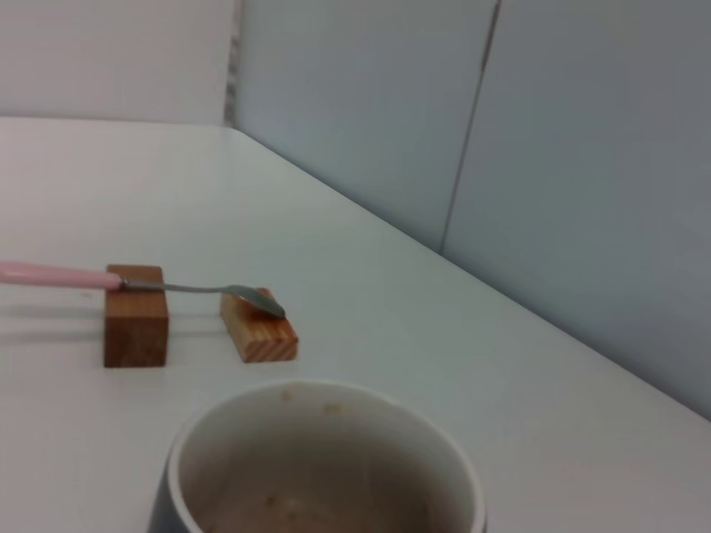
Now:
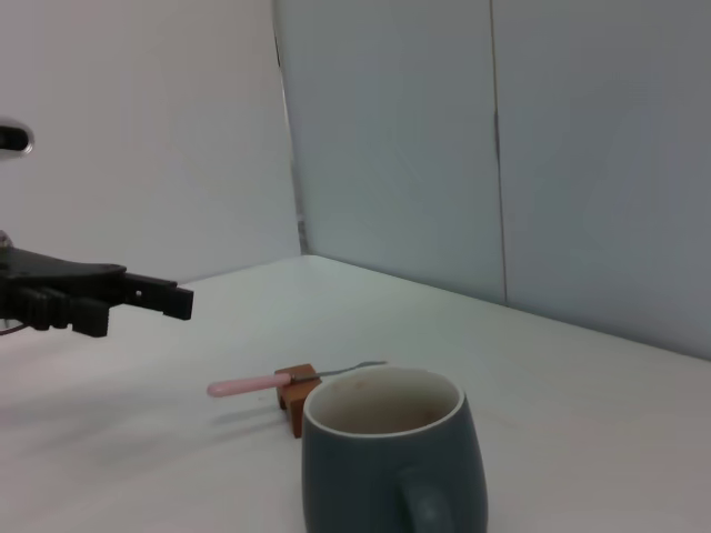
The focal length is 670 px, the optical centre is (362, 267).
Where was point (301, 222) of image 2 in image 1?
[232, 85]
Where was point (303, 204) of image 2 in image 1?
[240, 66]
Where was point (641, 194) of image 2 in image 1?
[649, 161]
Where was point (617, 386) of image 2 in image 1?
[547, 395]
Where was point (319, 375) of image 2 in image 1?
[165, 289]
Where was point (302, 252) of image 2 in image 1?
[224, 122]
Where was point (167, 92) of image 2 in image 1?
out of view
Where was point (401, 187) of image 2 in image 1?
[358, 74]
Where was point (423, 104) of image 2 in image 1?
out of view
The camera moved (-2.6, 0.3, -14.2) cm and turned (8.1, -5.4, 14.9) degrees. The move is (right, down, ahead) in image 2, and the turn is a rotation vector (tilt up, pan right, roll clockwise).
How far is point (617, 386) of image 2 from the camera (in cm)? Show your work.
In image 1: (547, 395)
Lens distortion: small
Corrected for the turn = (547, 395) rotated by (-8.1, 5.4, -14.9) degrees = (666, 437)
Shift in y = 437 - 386 = 51 px
Pixels from centre = 437 - 267 = 170 px
Depth = (focal length * move down - pixels from centre * move ahead) / shift = (670 * 0.3 - 170 * (-14.2)) / 51 = (201 - (-2414)) / 51 = 2615 / 51 = 51.3 cm
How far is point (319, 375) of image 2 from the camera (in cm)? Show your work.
In image 1: (165, 289)
Lens distortion: small
Corrected for the turn = (165, 289) rotated by (-8.1, 5.4, -14.9) degrees = (253, 424)
Shift in x = 253 - 319 = -66 px
Pixels from centre = 253 - 362 = -109 px
Depth = (focal length * move right - pixels from centre * move ahead) / shift = (670 * (-2.6) - (-109) * (-14.2)) / (-66) = (-1742 - 1547.8) / (-66) = -3289.8 / (-66) = 49.8 cm
